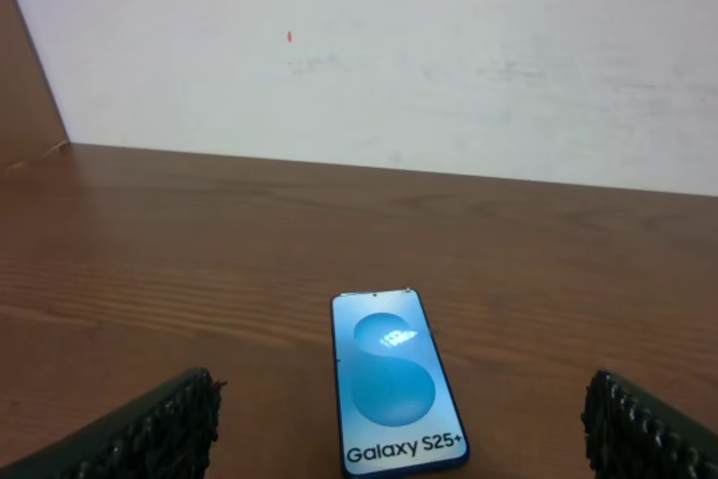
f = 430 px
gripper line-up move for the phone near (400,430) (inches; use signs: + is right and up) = -0.1, -5.8
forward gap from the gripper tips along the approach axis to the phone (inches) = 4.5
